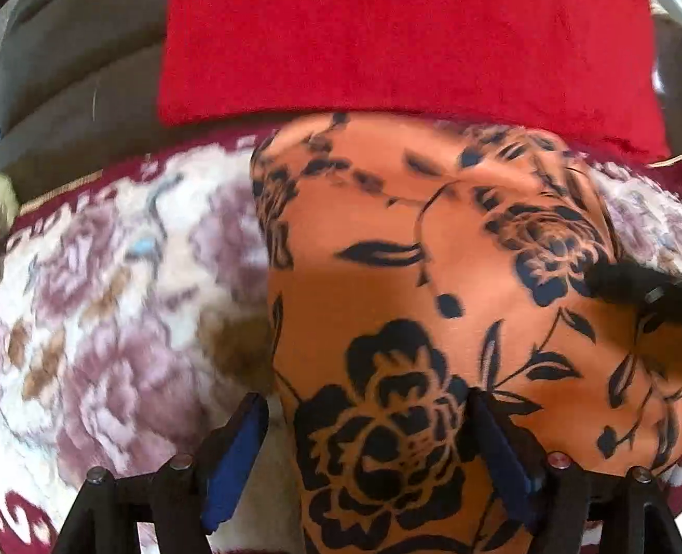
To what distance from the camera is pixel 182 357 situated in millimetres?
167

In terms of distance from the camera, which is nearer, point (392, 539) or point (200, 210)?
point (392, 539)

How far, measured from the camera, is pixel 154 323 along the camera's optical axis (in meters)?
0.181

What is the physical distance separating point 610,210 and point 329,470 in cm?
33.3

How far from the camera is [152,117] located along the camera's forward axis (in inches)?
12.05

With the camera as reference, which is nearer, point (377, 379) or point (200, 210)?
point (377, 379)

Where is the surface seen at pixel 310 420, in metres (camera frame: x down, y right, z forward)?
(0.049, -0.011, 0.101)

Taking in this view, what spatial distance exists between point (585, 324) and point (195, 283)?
0.221 m

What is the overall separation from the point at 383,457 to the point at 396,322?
45 millimetres

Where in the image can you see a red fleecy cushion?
(408, 33)

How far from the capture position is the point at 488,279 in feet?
0.380

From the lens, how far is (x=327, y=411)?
0.099 metres

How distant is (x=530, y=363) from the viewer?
106 mm

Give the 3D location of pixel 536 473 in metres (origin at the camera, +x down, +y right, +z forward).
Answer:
(0.048, 0.049, 0.057)

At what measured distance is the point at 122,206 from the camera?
272 millimetres

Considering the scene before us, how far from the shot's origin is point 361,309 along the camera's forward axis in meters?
0.111

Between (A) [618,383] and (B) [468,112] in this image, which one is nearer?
(A) [618,383]

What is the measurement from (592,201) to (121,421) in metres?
0.328
